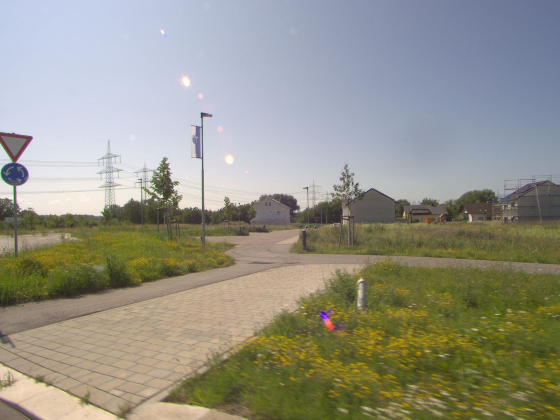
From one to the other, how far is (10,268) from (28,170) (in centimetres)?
348

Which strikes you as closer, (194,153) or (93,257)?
(93,257)

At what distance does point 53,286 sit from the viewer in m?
6.64

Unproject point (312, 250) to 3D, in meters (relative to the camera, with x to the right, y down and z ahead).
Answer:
(1.63, 2.00, 17.51)

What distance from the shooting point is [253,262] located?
13733 mm

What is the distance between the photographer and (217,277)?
29.8 feet

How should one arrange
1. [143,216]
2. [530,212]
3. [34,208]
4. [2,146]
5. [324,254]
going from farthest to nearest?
[530,212] → [34,208] → [143,216] → [324,254] → [2,146]

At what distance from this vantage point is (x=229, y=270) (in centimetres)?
1092

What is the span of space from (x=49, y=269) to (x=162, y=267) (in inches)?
107

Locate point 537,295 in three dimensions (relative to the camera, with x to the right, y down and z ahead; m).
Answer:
(4.96, 1.58, 6.71)

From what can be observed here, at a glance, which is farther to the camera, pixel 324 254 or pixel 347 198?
pixel 347 198

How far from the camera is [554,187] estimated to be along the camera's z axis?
7113cm

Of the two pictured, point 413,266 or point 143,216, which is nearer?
point 413,266

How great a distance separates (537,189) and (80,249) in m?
84.7

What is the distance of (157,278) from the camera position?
29.9 feet

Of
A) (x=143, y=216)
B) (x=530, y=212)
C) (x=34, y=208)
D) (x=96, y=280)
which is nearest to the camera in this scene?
(x=96, y=280)

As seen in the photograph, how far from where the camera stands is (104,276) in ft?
24.7

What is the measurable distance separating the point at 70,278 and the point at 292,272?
5.67m

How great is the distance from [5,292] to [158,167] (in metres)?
13.0

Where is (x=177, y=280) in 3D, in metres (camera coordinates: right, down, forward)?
(-2.64, 1.75, 8.78)

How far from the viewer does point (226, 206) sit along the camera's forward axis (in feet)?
143

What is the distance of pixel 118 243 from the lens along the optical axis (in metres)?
15.4

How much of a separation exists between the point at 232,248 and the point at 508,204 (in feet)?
236
